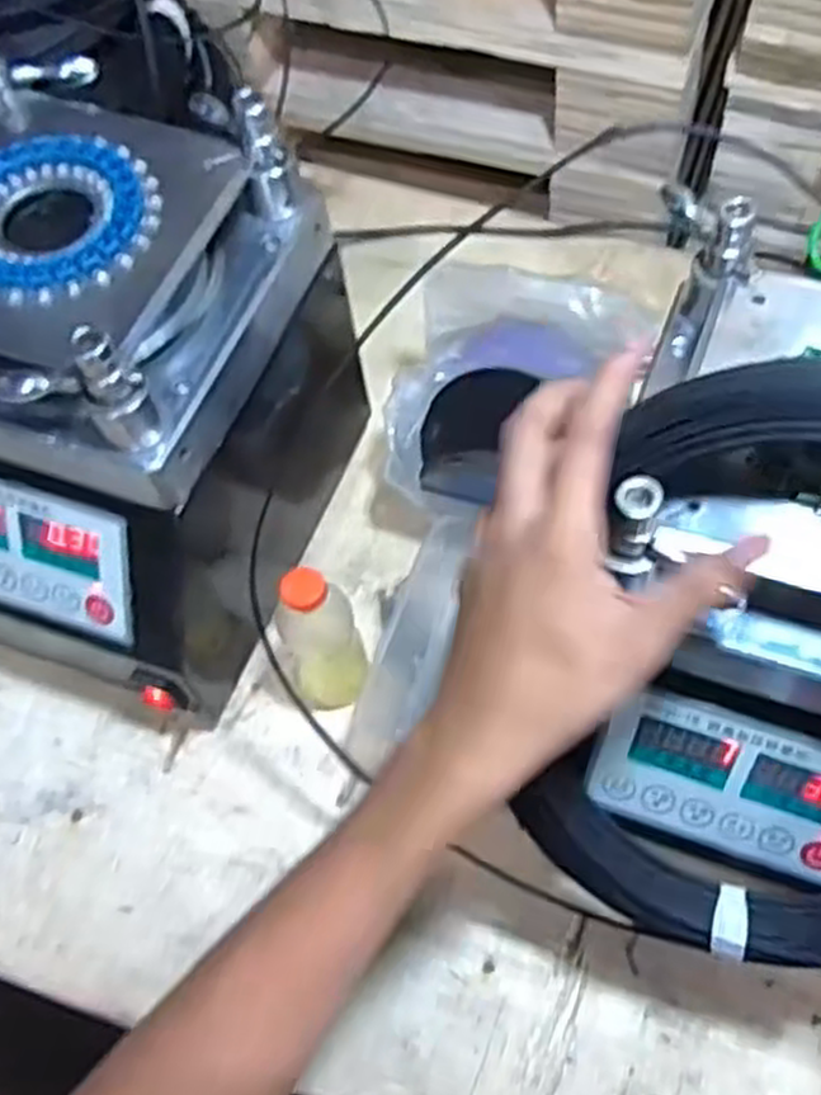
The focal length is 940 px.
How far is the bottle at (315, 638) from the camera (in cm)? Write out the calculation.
Opposite edges: (294, 567), (341, 709)
Real span ≈ 9.9 cm
Span in pixels = √((341 - 294)² + (709 - 567)²) = 150 px
Distance = focal length × real span / span in pixels = 940 × 9.9 / 150 = 62.0 cm
